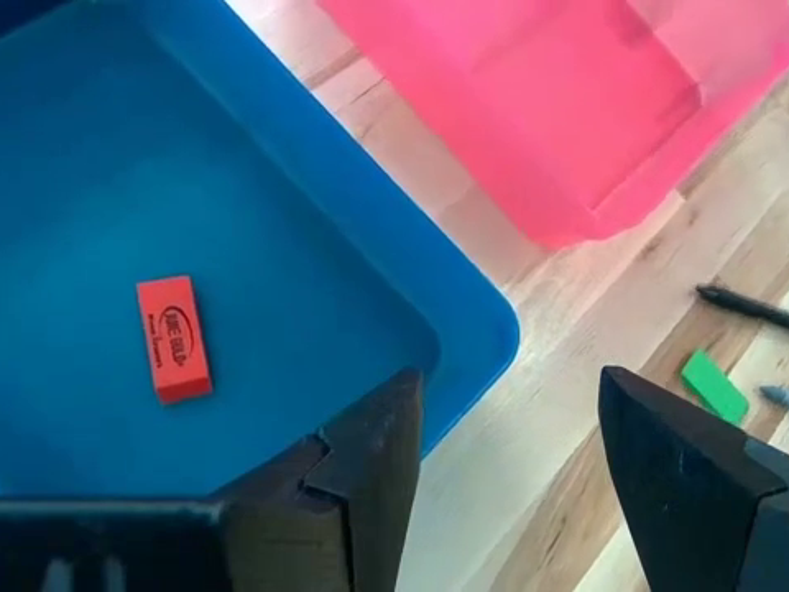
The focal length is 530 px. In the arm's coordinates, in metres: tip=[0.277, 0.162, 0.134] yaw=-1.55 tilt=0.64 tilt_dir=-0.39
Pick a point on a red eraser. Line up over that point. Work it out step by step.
Red eraser: at (173, 336)
Where the gripper would land: (402, 412)
Offset right in the image ≈ -0.098 m
Offset up in the image ≈ 0.029 m
Image right, in the arm's axes = (cos(yaw), sin(yaw)) = (cos(-1.55), sin(-1.55)) = (0.021, -1.000)
Image up, in the arm's axes = (-sin(yaw), cos(yaw)) = (1.000, 0.021)
Move = offset right * image right + offset up * image up = -0.098 * (0.021, -1.000) + 0.029 * (1.000, 0.021) = (0.027, 0.099) m
New position = tip + move = (0.277, 0.162) + (0.027, 0.099) = (0.304, 0.261) m
Length of the move = sqrt(0.027^2 + 0.099^2) = 0.103 m
Already lined up (within 0.02 m)? 0.103 >= 0.02, so no
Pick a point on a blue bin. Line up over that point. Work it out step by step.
Blue bin: at (142, 214)
Where the gripper would land: (402, 412)
Offset right in the image ≈ -0.118 m
Offset up in the image ≈ 0.083 m
Image right, in the arm's axes = (cos(yaw), sin(yaw)) = (cos(-1.55), sin(-1.55)) = (0.021, -1.000)
Image up, in the arm's axes = (-sin(yaw), cos(yaw)) = (1.000, 0.021)
Move = offset right * image right + offset up * image up = -0.118 * (0.021, -1.000) + 0.083 * (1.000, 0.021) = (0.081, 0.120) m
New position = tip + move = (0.277, 0.162) + (0.081, 0.120) = (0.358, 0.282) m
Length of the move = sqrt(0.081^2 + 0.120^2) = 0.145 m
Already lined up (within 0.02 m)? 0.145 >= 0.02, so no
